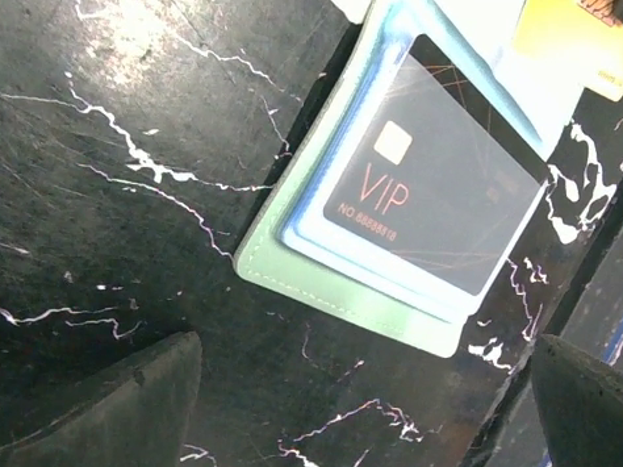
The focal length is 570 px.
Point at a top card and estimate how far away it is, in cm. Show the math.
Pixel: (435, 191)
Edges: (400, 257), (487, 101)
Span in the image = sqrt((487 - 400)^2 + (257 - 101)^2) = 179 px
Real span ≈ 5.9 cm
Distance = focal length * real span / span in the image = 570 * 5.9 / 179 = 18.8 cm
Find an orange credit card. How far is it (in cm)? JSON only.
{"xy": [567, 30], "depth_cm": 19.6}
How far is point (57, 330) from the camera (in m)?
0.127
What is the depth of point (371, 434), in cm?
21.8
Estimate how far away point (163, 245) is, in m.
0.136
